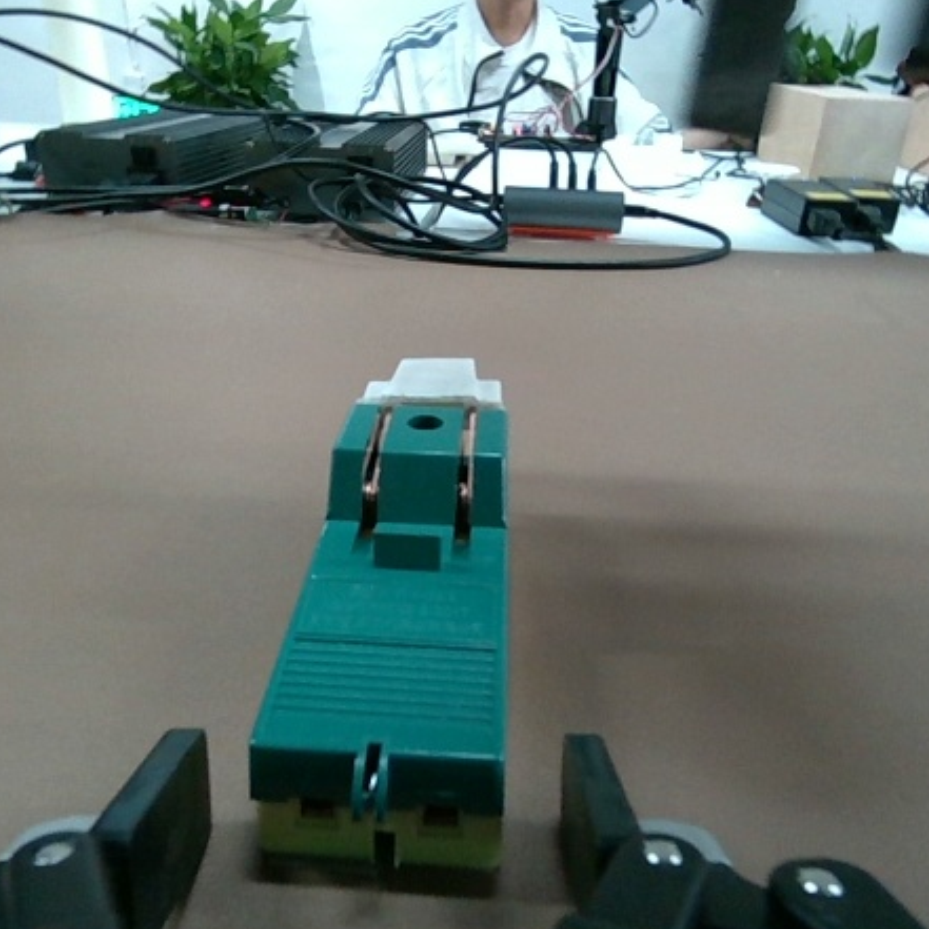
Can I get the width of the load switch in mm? Around 43 mm
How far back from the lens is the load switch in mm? Around 153 mm
